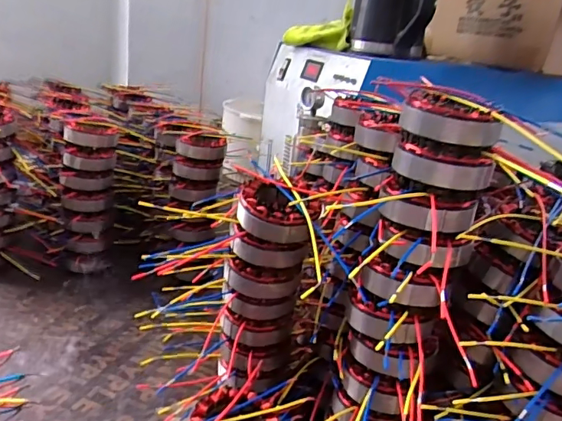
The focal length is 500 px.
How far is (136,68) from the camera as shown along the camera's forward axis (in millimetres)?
1576

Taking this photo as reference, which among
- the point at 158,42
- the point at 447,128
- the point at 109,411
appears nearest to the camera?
the point at 447,128

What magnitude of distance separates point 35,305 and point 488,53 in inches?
38.08

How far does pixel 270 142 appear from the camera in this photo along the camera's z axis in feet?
3.778

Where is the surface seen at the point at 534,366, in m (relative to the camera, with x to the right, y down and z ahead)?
(0.217, 0.133, 0.425)

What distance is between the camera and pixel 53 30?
178.9 centimetres

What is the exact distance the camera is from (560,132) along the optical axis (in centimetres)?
118.5

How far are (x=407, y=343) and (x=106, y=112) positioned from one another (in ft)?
2.918

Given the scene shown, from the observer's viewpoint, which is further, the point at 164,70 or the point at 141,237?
the point at 164,70

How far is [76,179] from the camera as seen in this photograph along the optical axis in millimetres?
837

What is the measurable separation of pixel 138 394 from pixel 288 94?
693mm

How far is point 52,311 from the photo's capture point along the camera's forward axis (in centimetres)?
77.6

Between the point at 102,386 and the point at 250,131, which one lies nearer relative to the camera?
the point at 102,386

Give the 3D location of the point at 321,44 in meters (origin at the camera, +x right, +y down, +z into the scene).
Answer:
(0.085, -0.345, 1.029)

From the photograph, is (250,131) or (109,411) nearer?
(109,411)

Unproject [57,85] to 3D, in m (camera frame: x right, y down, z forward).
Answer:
(-0.509, -0.285, 1.131)

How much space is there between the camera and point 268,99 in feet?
3.801

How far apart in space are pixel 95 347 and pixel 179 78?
42.93 inches

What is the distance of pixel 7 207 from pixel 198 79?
0.898 m

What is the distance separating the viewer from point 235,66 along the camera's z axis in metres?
1.536

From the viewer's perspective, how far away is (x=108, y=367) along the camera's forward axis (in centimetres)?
67.6

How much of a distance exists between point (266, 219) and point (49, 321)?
457 millimetres

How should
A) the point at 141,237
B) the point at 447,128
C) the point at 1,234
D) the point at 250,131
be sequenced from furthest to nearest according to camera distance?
the point at 250,131 > the point at 141,237 > the point at 1,234 > the point at 447,128
